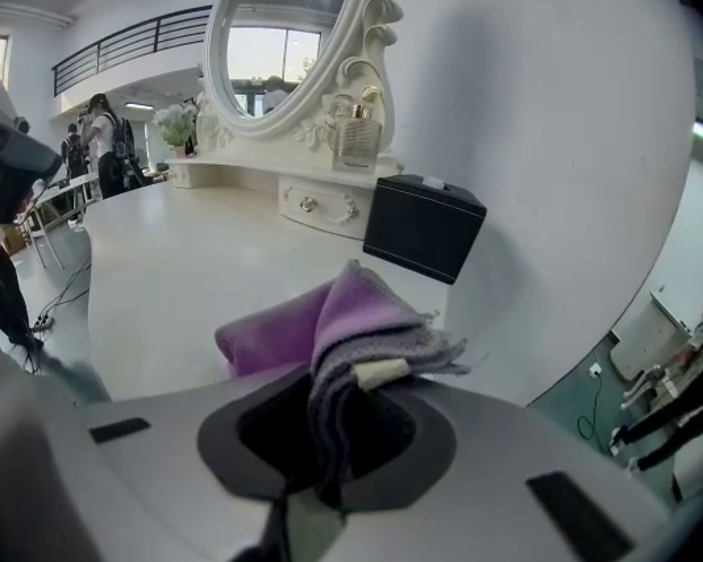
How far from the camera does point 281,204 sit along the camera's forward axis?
0.324 meters

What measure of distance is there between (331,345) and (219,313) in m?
0.120

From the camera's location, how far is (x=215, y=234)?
9.95 inches

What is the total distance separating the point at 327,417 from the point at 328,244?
222 millimetres

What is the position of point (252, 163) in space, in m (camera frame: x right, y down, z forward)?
(-0.182, -0.218, 0.306)

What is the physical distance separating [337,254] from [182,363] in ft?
0.657

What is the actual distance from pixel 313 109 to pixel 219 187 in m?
0.359

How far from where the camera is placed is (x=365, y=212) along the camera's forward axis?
0.864ft

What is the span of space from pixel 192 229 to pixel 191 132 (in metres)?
0.625

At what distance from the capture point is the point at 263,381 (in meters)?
0.078

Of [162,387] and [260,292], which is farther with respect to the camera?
[260,292]

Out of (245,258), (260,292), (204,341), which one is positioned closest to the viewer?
(204,341)

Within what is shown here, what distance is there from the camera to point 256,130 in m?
0.370

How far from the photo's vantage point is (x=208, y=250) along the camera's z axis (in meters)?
0.219

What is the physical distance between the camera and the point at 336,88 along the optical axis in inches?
10.65

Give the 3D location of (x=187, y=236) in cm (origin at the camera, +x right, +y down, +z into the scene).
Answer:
(-24.7, -6.5, 23.8)

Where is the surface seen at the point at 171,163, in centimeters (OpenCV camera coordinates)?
(-54.5, -35.5, 40.5)

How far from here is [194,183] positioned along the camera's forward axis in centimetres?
44.2

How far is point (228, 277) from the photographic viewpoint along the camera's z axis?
0.617 feet

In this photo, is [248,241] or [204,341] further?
[248,241]

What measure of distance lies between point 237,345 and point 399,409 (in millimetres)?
101

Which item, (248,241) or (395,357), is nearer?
(395,357)

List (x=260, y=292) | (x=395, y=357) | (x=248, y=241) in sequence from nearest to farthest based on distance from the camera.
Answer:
(x=395, y=357), (x=260, y=292), (x=248, y=241)
